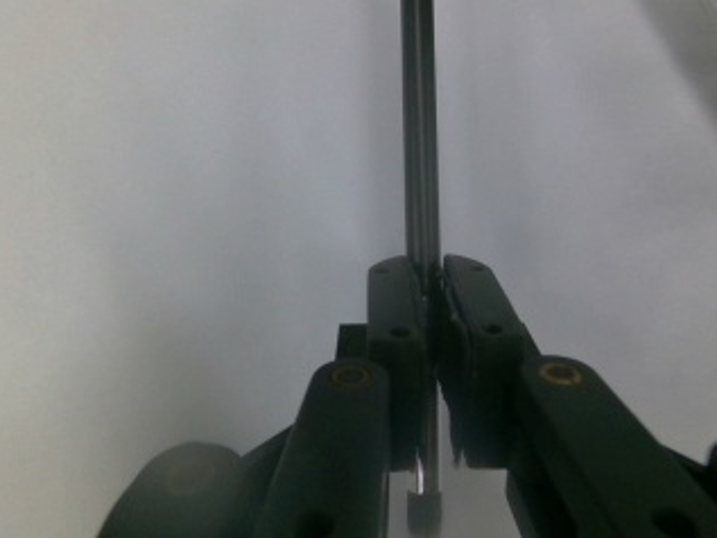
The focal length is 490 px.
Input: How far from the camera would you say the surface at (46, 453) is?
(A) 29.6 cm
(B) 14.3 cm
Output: B
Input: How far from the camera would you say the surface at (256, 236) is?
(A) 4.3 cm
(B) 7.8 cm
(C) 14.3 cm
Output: C
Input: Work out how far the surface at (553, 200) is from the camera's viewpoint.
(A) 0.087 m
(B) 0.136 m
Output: B
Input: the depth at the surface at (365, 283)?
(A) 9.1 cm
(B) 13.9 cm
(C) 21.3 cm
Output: B
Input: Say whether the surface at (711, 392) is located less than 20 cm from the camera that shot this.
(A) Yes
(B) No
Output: A
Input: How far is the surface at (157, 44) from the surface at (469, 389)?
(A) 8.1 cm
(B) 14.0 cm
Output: B
